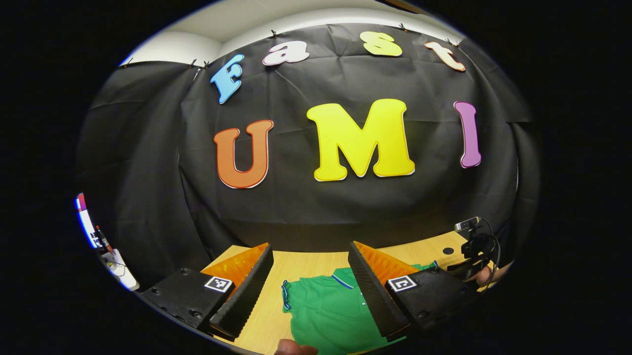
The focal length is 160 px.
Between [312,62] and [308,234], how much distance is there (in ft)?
2.820

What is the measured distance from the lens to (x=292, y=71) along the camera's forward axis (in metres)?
0.556

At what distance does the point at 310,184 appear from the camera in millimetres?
556

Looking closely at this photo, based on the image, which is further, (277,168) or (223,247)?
(223,247)

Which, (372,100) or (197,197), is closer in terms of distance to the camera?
(372,100)

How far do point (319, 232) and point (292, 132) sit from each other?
1.487ft

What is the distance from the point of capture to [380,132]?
0.480 m

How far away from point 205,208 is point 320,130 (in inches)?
27.42

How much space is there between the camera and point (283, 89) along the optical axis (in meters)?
0.576

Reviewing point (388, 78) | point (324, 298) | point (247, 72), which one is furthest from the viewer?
point (247, 72)

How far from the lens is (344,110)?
515mm

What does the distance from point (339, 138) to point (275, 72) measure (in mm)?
510

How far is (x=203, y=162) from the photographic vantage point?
0.644 m

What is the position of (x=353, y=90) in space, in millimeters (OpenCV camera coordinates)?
(150, -383, 498)

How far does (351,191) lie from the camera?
0.529 meters

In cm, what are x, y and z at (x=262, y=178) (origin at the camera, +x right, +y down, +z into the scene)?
(-20.2, -0.4, 59.5)

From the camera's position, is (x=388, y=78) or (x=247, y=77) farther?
(x=247, y=77)

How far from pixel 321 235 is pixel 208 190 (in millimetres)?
582

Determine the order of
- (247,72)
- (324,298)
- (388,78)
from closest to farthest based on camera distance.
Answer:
(324,298) → (388,78) → (247,72)

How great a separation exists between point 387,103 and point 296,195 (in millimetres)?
510

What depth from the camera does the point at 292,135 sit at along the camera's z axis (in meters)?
0.572

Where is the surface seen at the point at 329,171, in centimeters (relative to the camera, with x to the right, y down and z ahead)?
(5.1, -3.1, 53.8)

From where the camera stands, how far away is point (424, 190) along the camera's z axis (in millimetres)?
462
